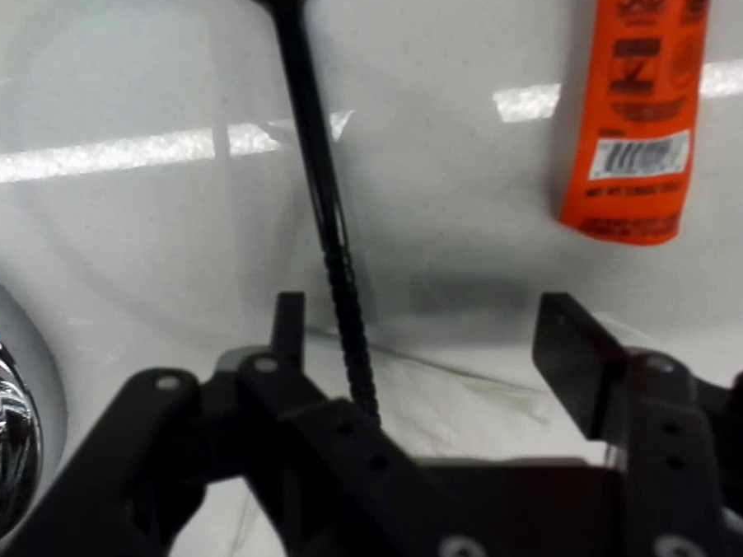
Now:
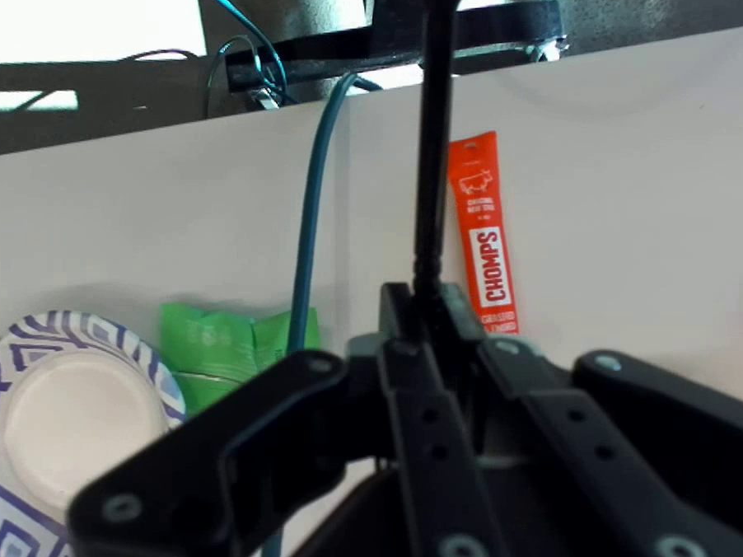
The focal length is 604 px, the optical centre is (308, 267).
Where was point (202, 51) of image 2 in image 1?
out of view
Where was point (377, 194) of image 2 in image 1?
out of view
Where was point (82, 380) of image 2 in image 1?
out of view
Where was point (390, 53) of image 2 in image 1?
out of view
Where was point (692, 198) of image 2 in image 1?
out of view
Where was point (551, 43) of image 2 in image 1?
out of view
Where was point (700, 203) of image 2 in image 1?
out of view
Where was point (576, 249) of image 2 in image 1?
out of view
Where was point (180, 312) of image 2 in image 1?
out of view
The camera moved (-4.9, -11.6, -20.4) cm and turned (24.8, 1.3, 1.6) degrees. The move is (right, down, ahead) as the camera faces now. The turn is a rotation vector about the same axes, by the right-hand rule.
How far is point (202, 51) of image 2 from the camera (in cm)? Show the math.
In image 1: out of view, so can't triangulate
Depth by eye ~ 128.7 cm
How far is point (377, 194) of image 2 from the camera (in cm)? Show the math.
In image 1: out of view, so can't triangulate
Depth by eye ~ 36.8 cm
